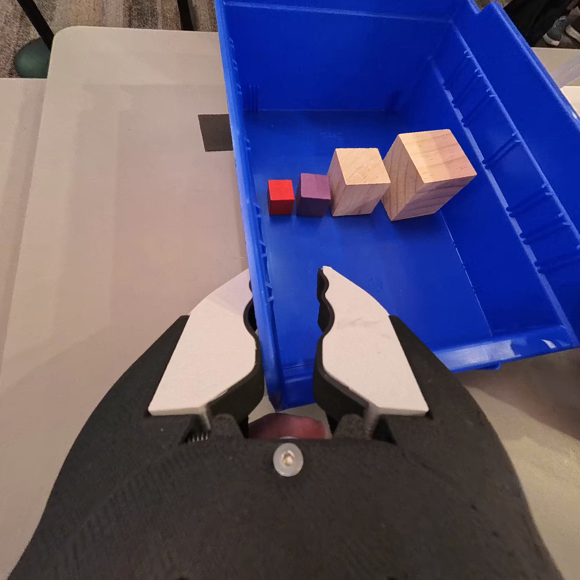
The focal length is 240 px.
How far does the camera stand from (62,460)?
0.148 m

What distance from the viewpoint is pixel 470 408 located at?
0.203ft

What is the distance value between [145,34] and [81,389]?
0.375 m

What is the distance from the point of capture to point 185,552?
3.8cm

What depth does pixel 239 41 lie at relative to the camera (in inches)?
8.02

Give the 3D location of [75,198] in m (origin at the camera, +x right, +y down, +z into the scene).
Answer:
(-0.179, -0.077, 0.203)

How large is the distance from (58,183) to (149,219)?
8.3cm

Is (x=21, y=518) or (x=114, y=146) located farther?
(x=114, y=146)

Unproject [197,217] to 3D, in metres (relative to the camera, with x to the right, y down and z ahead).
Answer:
(-0.081, -0.063, 0.212)

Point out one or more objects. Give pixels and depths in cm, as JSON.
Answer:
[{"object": "blue bin", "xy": [345, 63], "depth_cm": 23.1}]

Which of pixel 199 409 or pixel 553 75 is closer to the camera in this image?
pixel 199 409

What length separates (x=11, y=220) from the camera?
0.235 metres

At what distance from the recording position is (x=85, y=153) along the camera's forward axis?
0.218m

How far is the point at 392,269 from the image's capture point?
0.708 ft

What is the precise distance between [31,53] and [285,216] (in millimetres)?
1756

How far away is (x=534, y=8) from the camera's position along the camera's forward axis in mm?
1535

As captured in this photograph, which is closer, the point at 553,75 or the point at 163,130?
the point at 163,130
